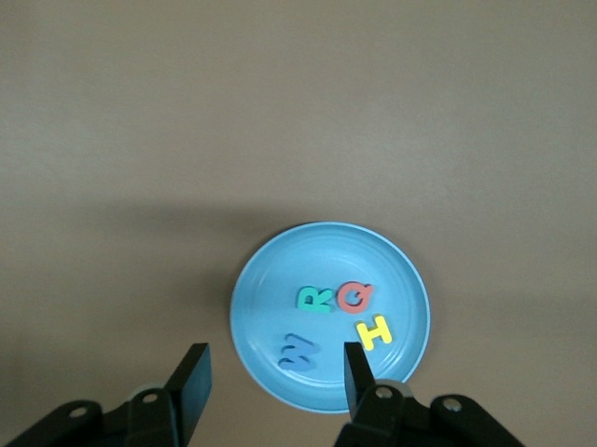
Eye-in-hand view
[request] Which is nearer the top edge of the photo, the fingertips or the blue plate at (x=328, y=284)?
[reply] The blue plate at (x=328, y=284).
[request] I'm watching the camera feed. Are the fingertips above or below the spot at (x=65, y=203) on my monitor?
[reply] Below.
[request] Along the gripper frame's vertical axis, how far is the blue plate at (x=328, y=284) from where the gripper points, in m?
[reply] 0.026 m down.
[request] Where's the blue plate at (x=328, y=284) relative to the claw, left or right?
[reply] Right.
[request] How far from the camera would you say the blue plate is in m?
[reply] Approximately 0.373 m.
